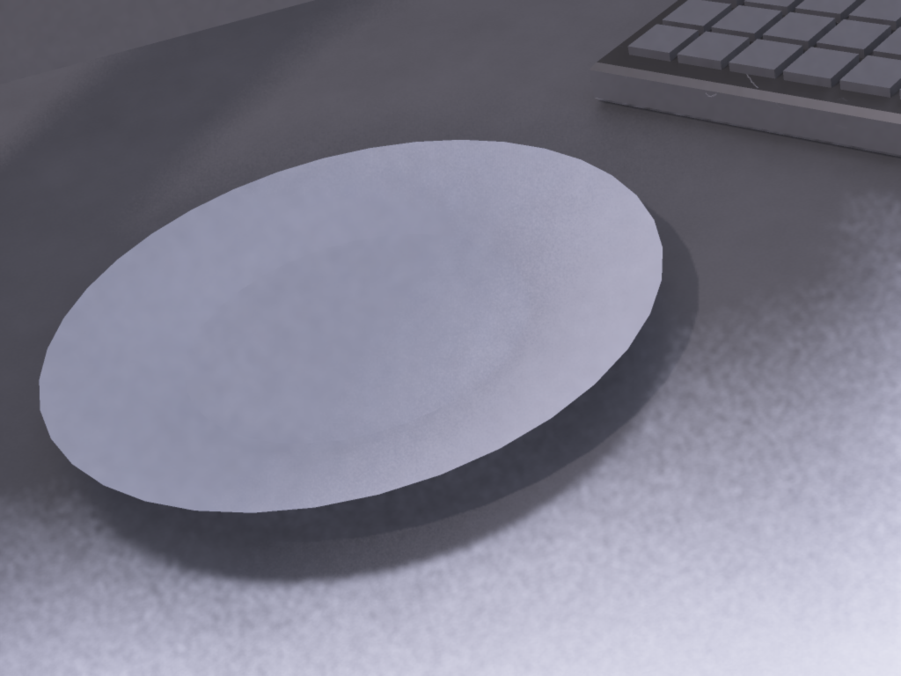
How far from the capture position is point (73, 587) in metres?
0.40

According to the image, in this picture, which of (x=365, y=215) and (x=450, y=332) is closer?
(x=450, y=332)

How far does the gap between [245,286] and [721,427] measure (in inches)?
6.22

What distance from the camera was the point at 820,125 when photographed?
0.48m

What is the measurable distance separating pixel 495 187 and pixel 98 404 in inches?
5.18

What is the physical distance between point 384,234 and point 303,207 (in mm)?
28

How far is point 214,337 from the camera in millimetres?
467

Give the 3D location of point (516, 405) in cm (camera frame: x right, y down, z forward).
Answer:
(1.6, 1.6, 39.7)

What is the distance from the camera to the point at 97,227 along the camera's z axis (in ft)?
1.79

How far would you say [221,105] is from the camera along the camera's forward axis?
0.60 meters

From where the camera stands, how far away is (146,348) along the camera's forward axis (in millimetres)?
461

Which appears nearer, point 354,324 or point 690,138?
point 354,324

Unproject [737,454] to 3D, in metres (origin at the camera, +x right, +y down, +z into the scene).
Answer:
(0.066, 0.027, 0.385)

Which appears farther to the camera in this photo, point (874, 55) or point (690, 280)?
point (874, 55)

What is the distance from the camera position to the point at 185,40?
66.0cm

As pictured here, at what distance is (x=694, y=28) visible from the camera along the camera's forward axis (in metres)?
0.54

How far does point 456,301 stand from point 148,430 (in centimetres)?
9.0
